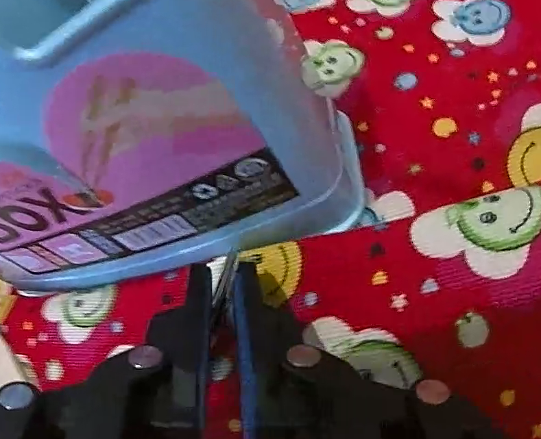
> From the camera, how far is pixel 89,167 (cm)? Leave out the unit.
10.2
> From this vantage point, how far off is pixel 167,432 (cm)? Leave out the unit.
6.9
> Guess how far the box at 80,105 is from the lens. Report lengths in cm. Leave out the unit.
8.5
